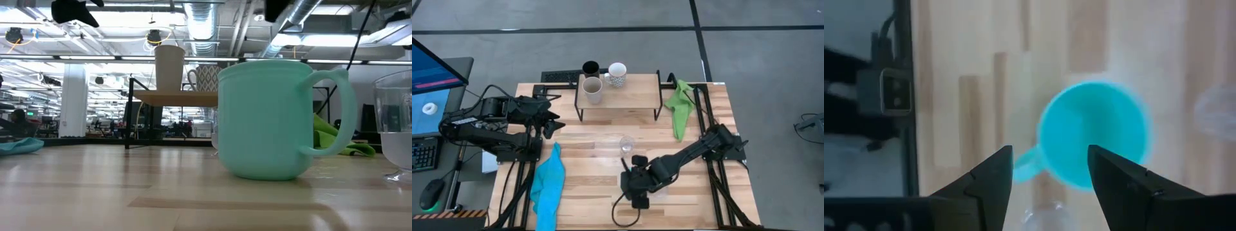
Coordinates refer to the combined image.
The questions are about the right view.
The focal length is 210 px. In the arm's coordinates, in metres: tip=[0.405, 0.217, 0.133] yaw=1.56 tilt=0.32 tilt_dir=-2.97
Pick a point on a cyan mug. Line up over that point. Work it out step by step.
Cyan mug: at (1093, 134)
Where the gripper would land: (1048, 137)
Offset right in the image ≈ 0.042 m
Offset up in the image ≈ -0.001 m
Image right, in the arm's axes = (cos(yaw), sin(yaw)) = (cos(1.56), sin(1.56)) = (0.011, 1.000)
Image up, in the arm's axes = (-sin(yaw), cos(yaw)) = (-1.000, 0.011)
Move = offset right × image right + offset up × image up = 0.042 × (0.011, 1.000) + (-0.001) × (-1.000, 0.011) = (0.001, 0.042) m
Goal = tip + move = (0.405, 0.217) + (0.001, 0.042) = (0.406, 0.259) m
Length of the move = √(0.001² + 0.042²) = 0.042 m
Lined up before moving (within 0.02 m)? 0.042 ≥ 0.02, so no
